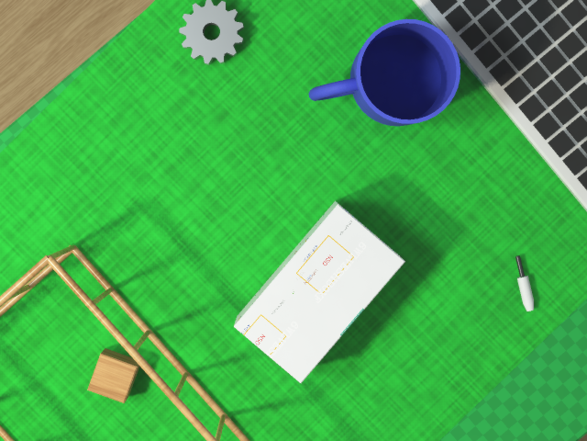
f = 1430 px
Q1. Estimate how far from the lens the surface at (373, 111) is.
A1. 1088 mm

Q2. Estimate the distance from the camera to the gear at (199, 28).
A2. 1166 mm

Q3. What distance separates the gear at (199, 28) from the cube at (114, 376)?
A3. 291 mm

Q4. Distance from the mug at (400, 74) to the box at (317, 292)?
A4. 199 mm

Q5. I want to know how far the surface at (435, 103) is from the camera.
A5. 1167 mm

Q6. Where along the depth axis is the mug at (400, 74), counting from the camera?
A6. 1184 mm

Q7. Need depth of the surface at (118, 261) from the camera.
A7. 1195 mm

